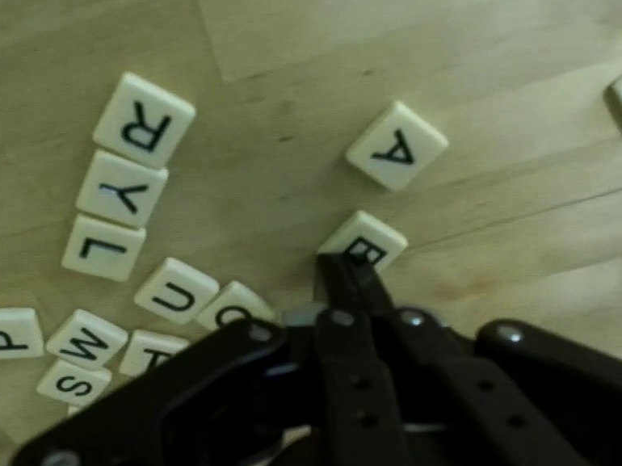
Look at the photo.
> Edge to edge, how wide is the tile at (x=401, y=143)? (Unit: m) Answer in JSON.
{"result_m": 0.02}
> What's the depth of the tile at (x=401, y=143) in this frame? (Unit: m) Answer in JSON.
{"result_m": 0.15}
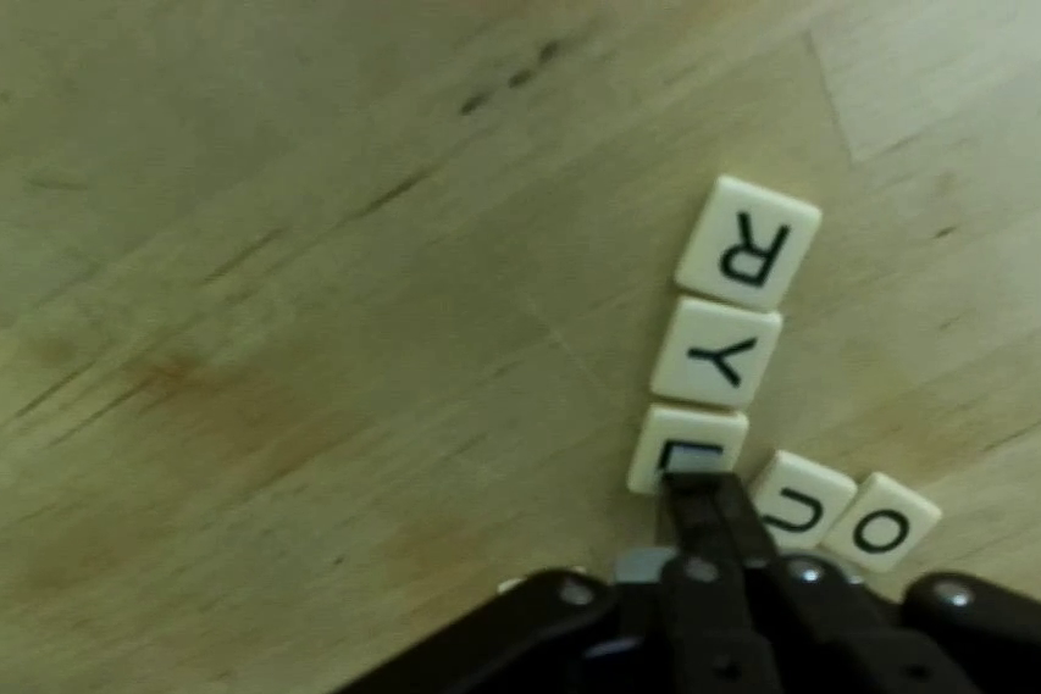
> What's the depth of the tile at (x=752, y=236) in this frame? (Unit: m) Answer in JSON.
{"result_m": 0.14}
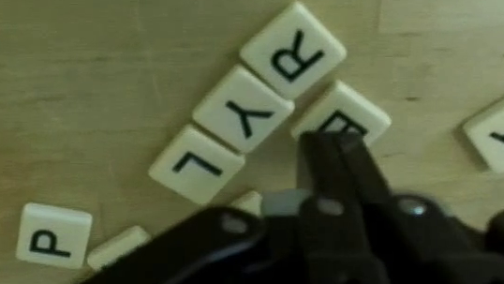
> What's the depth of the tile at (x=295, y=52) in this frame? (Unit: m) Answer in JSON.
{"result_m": 0.16}
